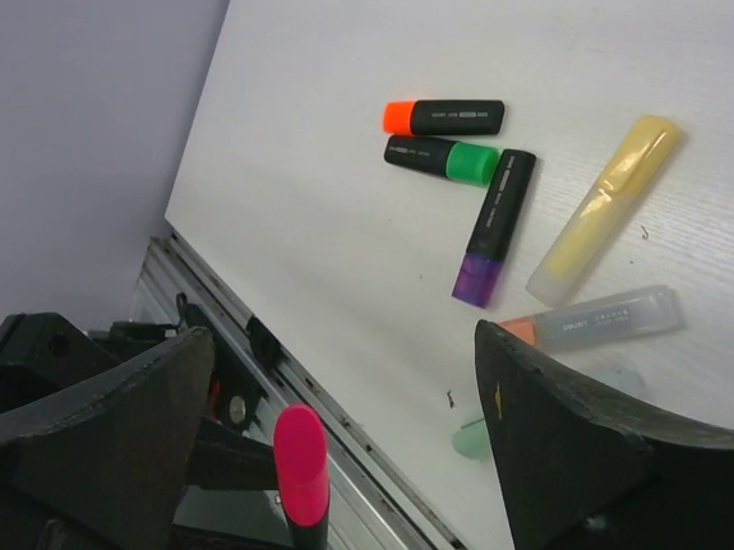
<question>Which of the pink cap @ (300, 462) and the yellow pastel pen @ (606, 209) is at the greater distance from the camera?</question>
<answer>The yellow pastel pen.</answer>
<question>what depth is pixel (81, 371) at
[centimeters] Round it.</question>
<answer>17 centimeters.</answer>
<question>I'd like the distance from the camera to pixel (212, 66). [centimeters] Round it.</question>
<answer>70 centimeters.</answer>
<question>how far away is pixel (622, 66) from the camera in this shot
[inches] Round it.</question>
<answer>11 inches.</answer>
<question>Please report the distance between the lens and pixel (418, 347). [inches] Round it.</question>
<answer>15 inches.</answer>
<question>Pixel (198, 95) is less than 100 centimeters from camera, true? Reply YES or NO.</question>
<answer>YES.</answer>
